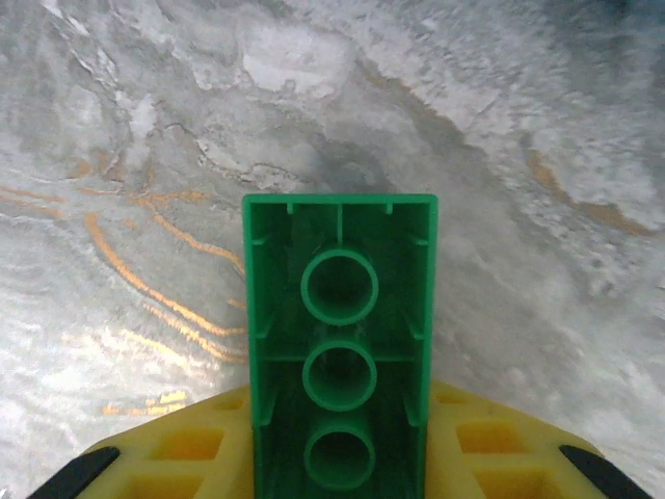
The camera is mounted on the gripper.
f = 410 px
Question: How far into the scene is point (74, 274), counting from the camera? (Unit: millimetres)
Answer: 99 mm.

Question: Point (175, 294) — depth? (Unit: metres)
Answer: 0.099 m.

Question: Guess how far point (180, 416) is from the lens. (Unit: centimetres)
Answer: 7.5 cm.

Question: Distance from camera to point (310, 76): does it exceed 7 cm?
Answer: Yep.

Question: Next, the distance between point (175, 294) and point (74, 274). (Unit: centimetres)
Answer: 2.5 cm.

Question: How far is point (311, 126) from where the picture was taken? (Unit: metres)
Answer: 0.093 m.

